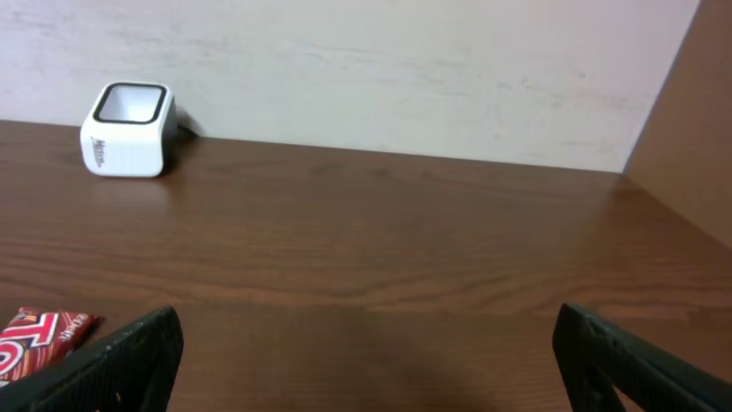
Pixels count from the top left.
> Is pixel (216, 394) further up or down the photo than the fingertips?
In the photo, pixel (216, 394) appears further down.
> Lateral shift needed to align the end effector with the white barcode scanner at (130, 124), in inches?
Roughly 10.6 inches to the left.
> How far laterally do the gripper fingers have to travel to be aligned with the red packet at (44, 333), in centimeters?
It's 21.1 centimeters to the left.
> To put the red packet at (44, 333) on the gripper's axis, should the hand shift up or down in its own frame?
You'd move down.
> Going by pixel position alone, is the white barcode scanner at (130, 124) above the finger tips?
Yes.
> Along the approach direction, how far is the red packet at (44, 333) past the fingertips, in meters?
0.112 meters in the pointing direction.
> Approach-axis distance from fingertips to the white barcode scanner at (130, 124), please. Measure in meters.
0.352 meters.
